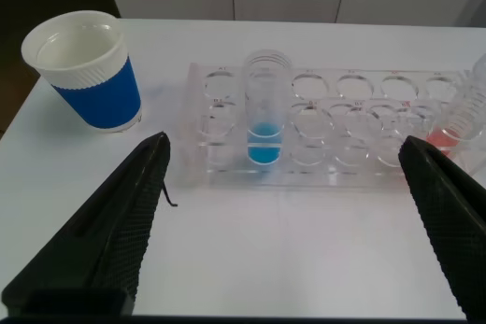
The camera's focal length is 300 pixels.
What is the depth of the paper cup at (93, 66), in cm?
25.1
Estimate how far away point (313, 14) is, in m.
1.150
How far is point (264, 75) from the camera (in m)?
0.189
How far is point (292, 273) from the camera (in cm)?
23.1
